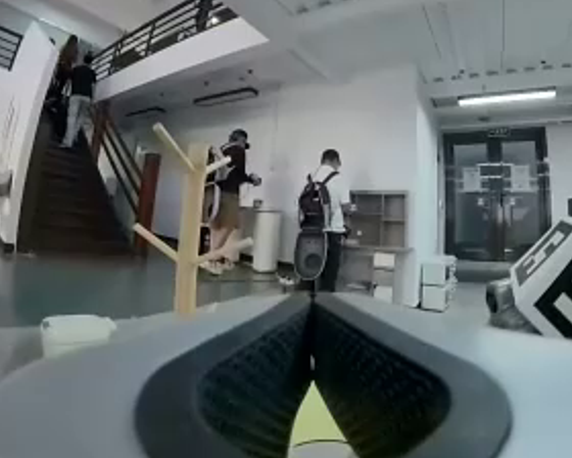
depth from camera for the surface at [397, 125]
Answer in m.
It's about 3.472 m away.
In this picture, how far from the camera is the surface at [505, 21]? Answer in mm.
Depth: 2236 mm.
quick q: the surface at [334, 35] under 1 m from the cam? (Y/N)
N
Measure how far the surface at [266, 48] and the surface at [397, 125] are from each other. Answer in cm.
184.1 cm or so.
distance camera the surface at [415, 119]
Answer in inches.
Around 131.8 in.
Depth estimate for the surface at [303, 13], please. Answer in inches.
Depth: 103.0 in.
